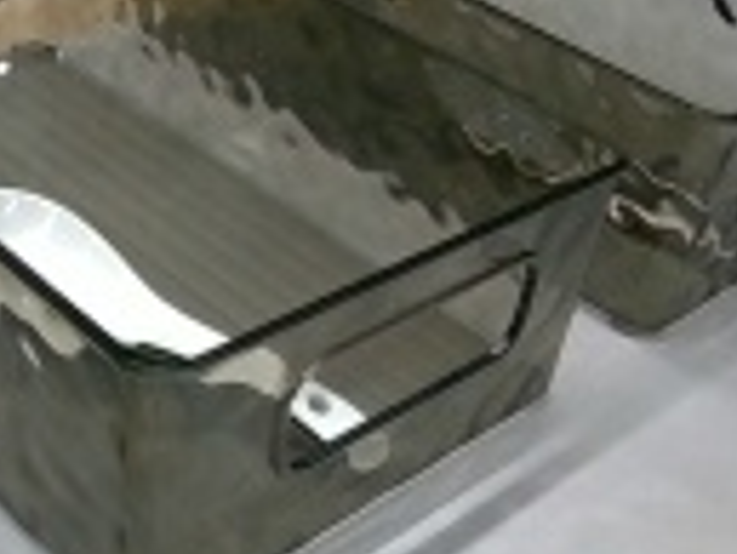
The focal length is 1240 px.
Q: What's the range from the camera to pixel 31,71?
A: Around 47 cm.
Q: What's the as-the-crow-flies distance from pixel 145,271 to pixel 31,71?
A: Around 14 cm, point to point.
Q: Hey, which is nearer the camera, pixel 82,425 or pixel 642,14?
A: Pixel 82,425, I think.
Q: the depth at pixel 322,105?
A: The depth is 39 cm.
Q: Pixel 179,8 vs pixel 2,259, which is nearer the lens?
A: It looks like pixel 2,259 is nearer.
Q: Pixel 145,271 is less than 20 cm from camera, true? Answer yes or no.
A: no
